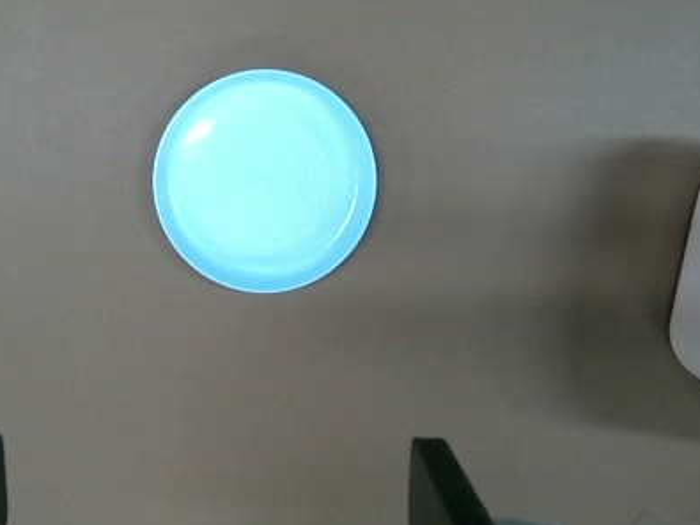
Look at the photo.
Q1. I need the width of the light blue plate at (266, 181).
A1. That'd be about 18.7 cm.

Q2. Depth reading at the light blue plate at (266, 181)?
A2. Maybe 58.5 cm.

